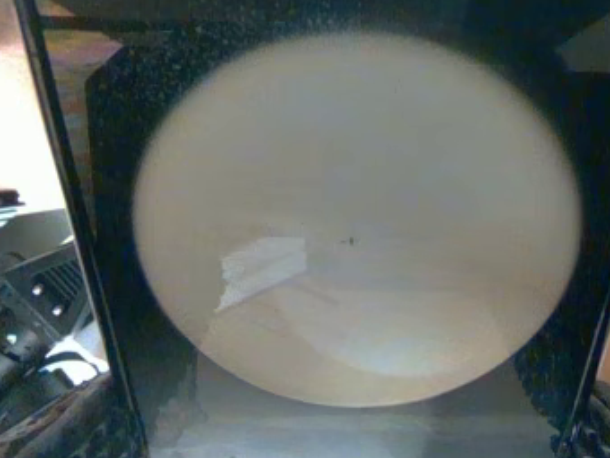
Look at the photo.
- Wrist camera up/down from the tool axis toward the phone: Up
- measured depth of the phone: 6.8 cm
